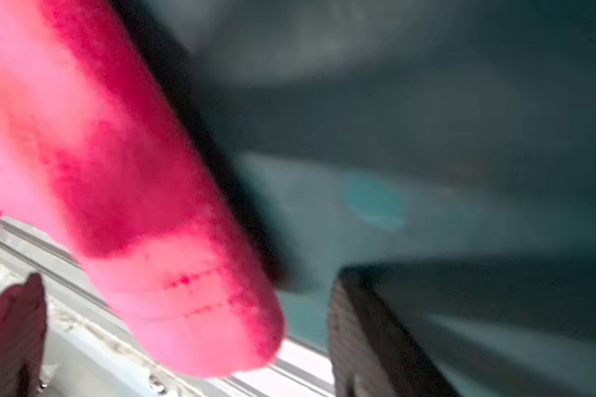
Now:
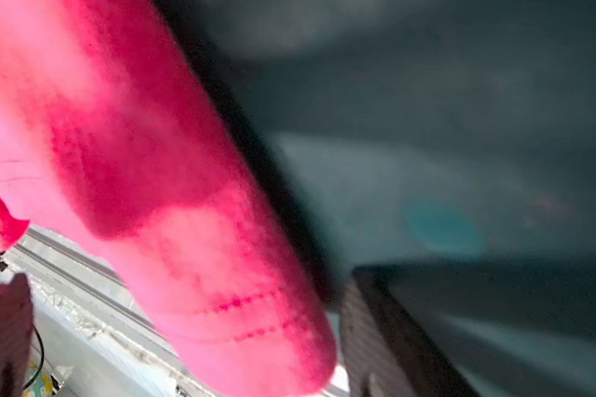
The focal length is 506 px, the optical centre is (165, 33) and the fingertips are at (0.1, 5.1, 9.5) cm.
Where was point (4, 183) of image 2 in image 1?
out of view
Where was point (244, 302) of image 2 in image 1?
[192, 278]
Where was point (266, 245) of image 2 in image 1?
[214, 226]
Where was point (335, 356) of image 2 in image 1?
[283, 333]
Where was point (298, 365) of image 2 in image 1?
[244, 340]
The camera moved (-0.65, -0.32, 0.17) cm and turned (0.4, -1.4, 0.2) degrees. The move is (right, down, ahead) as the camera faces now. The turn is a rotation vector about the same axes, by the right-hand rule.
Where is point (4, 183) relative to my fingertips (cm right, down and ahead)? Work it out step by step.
Match in image 1: out of view, so can't triangulate
Depth by eye ~ 16.8 cm
Right of the camera ~ -5.4 cm
Down from the camera ~ 4.6 cm
Offset = (right, down, depth) - fingertips = (-5.4, 4.6, 16.8) - (0.1, 5.1, 9.5) = (-5.5, -0.5, 7.3) cm
Between the fingers? no
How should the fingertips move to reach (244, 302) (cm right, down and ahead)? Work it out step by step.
Match in image 1: (192, 278)
Lens distortion: small
Corrected for the turn = (192, 278) rotated by (-0.4, 1.4, -0.2) degrees = (205, 283)
Disparity in x = 205 - 244 = -39 px
Pixels from centre = 205 - 165 = 40 px
Depth = (focal length * move right - pixels from centre * move ahead) / disparity = (506 * (-0.65) - 40 * 0.17) / (-39) = (-328.9 - 6.8) / (-39) = -335.7 / (-39) = 8.6 cm
Right of the camera ~ 1.4 cm
Down from the camera ~ 4.3 cm
Offset = (right, down, depth) - fingertips = (1.4, 4.3, 8.6) - (0.1, 5.1, 9.5) = (1.3, -0.8, -0.9) cm
Between the fingers? maybe
